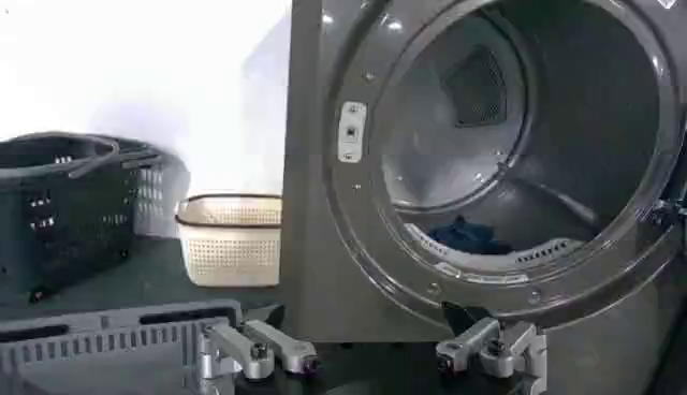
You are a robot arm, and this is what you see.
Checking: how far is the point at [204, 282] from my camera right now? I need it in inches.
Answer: 21.6 inches
